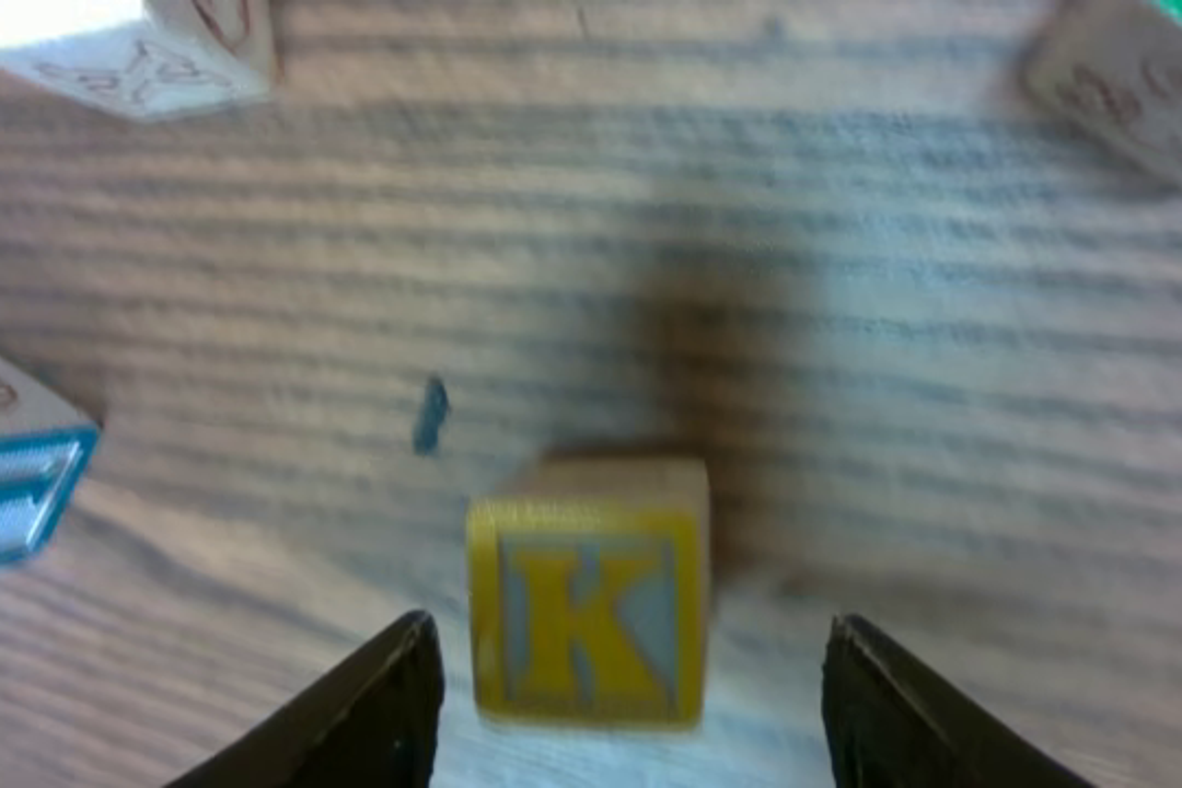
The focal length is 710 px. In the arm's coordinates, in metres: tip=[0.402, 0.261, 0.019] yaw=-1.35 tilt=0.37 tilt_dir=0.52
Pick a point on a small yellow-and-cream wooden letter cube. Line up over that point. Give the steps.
Small yellow-and-cream wooden letter cube: pixel (587, 537)
Going straight down, the gripper lands at: (627, 651)
Gap right in the picture ≈ -0.004 m
Gap up in the picture ≈ 0.017 m
Picture right, in the arm's axes = (cos(yaw), sin(yaw)) = (cos(-1.35), sin(-1.35)) = (0.219, -0.976)
Picture up, in the arm's axes = (-sin(yaw), cos(yaw)) = (0.976, 0.219)
Move = gap right × picture right + gap up × picture up = -0.004 × (0.219, -0.976) + 0.017 × (0.976, 0.219) = (0.016, 0.008) m
New position = tip + move = (0.402, 0.261) + (0.016, 0.008) = (0.418, 0.269) m
Length of the move = √(0.016² + 0.008²) = 0.018 m
Lined up before the move (within 0.02 m)? 0.018 < 0.02, so yes
